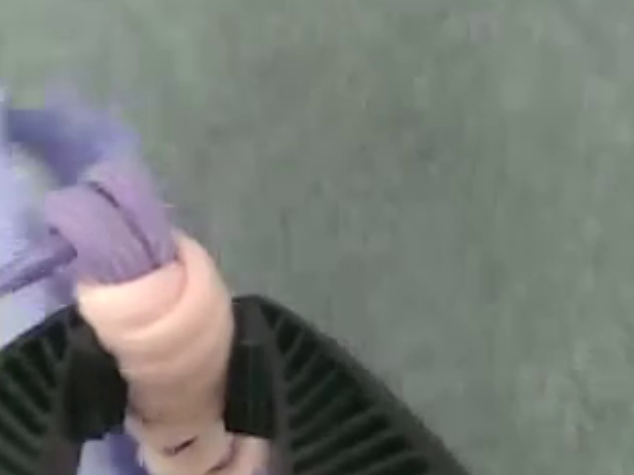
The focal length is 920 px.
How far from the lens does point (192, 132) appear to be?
33.5 centimetres

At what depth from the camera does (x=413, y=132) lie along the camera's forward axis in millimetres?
350

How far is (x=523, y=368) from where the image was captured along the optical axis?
13.34 inches

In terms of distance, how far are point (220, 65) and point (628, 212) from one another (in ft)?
0.521

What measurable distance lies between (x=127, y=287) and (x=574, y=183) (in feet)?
0.873

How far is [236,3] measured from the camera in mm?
348

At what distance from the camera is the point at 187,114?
1.103ft

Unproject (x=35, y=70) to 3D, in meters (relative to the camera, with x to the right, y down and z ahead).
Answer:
(-0.104, -0.062, 0.329)

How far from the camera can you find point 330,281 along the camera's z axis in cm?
33.2

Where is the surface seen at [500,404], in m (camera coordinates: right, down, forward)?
(0.062, 0.057, 0.335)

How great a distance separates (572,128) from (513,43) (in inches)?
1.54

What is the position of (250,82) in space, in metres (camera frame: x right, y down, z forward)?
(-0.024, -0.058, 0.343)

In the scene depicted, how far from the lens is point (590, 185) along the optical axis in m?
0.356

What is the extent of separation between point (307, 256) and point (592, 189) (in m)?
0.109

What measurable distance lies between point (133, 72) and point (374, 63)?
0.092 meters

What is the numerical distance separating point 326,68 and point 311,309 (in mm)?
92

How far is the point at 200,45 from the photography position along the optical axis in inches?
13.49

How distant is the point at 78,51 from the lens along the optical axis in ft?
1.093
